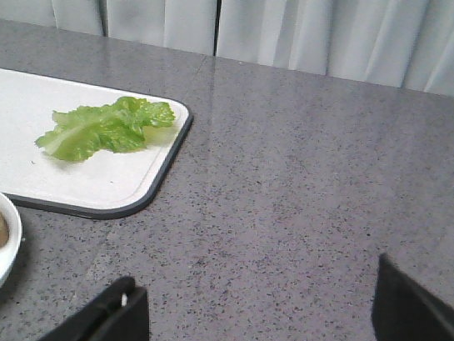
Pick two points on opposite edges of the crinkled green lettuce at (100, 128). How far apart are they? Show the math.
Physical span: about 14.5 cm
Edge pixels: (35, 141), (173, 115)
Span in the image = sqrt((173 - 35)^2 + (141 - 115)^2) = 140 px
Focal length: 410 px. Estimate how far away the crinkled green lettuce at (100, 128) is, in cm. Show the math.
Distance = focal length * physical span / span in the image = 410 * 14.5 / 140 = 42.5 cm
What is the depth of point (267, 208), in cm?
40.9
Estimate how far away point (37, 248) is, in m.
0.330
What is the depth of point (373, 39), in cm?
67.8
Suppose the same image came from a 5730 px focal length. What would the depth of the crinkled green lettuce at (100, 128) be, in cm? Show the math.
Distance = focal length * physical span / span in the image = 5730 * 14.5 / 140 = 593.5 cm
